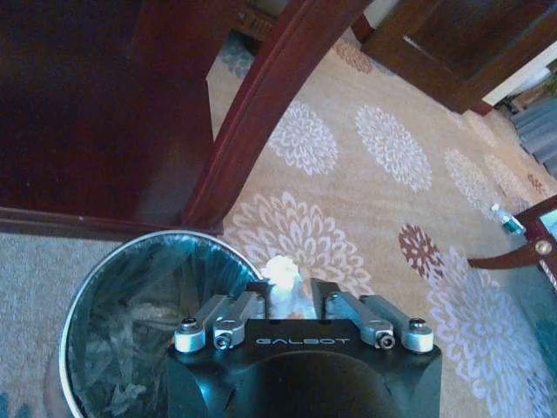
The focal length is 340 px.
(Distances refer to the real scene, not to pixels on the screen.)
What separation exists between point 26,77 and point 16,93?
0.042m

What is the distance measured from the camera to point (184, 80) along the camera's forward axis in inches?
31.91

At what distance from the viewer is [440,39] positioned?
1.736 metres

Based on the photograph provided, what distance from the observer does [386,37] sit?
1716mm

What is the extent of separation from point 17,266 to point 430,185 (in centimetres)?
135.6

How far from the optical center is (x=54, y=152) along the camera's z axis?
1.855 feet

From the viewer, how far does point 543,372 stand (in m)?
1.149

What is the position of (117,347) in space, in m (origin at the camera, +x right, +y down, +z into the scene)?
(-0.242, 0.211, 0.520)

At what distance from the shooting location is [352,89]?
1441mm

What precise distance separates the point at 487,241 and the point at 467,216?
131 millimetres

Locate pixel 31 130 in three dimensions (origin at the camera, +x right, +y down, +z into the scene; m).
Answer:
(-0.404, -0.135, 0.562)

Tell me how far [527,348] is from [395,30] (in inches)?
59.22

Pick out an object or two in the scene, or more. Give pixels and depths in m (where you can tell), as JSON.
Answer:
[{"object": "crumpled white scrap", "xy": [285, 283]}, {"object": "trash bin", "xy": [130, 261], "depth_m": 0.396}]

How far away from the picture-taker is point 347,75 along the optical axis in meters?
1.485

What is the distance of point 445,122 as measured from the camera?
1.861 metres

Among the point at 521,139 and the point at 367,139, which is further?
the point at 521,139

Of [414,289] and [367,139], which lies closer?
[414,289]
